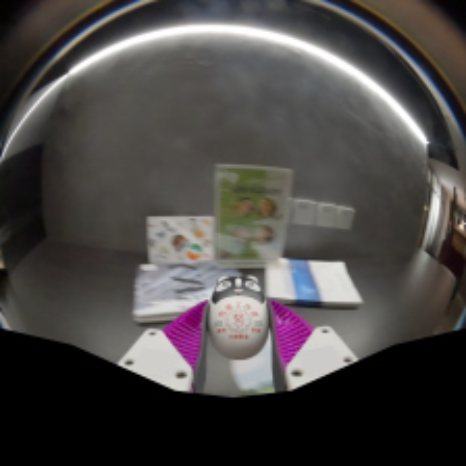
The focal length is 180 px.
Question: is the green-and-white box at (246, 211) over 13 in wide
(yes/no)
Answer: No

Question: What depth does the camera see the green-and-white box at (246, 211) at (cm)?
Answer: ~52.3 cm

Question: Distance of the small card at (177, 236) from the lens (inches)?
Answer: ~22.2 in

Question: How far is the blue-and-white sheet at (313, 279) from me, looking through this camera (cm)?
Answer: ~51.1 cm

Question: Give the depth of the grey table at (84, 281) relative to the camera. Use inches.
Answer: ~15.3 in

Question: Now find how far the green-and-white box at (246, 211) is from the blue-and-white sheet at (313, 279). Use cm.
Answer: ~29.4 cm

